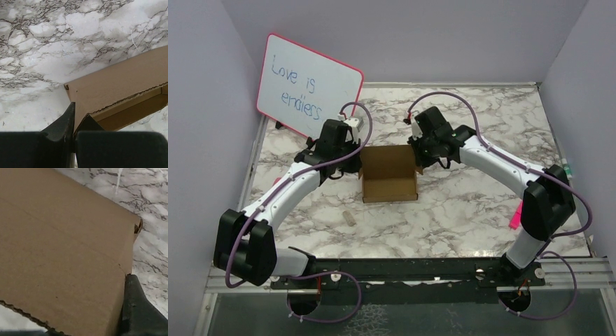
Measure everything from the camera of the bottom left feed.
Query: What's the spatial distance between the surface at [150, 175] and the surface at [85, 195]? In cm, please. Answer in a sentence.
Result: The distance from the surface at [150, 175] to the surface at [85, 195] is 5.7 cm.
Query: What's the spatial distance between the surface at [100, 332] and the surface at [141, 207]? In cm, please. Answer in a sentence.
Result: The distance from the surface at [100, 332] to the surface at [141, 207] is 17.9 cm.
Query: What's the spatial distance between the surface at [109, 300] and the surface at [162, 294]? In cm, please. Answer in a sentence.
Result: The distance from the surface at [109, 300] to the surface at [162, 294] is 17.0 cm.
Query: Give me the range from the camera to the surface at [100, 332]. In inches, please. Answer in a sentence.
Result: From where the picture was taken, the surface at [100, 332] is about 3.1 in away.
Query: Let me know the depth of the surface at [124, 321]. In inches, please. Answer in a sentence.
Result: Along the camera's viewing axis, the surface at [124, 321] is 3.4 in out.
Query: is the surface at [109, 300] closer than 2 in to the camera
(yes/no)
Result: no
